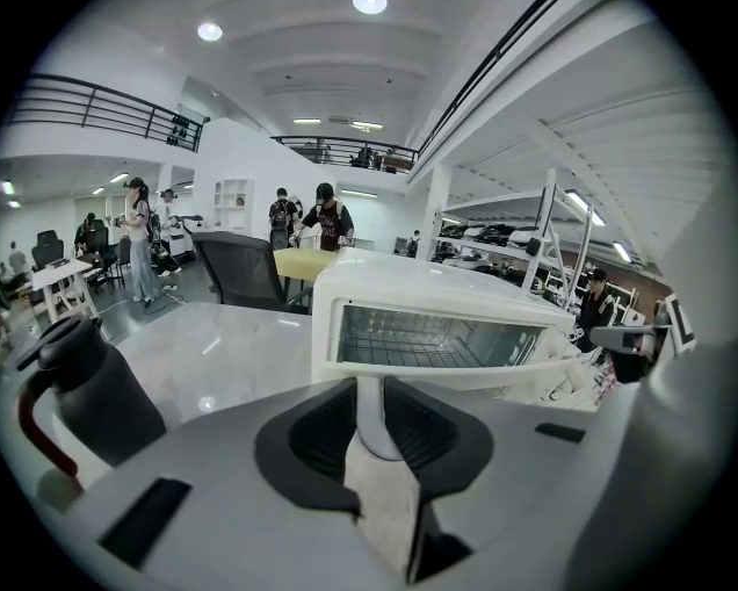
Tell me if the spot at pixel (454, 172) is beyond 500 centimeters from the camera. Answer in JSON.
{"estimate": false}
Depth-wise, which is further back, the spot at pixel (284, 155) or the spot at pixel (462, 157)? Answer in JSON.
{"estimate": "spot at pixel (284, 155)"}
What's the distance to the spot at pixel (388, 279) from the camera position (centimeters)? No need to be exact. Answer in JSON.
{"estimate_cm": 17}
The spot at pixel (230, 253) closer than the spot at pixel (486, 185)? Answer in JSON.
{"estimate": true}
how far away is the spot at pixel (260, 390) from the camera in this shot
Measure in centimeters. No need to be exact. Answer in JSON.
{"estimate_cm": 29}
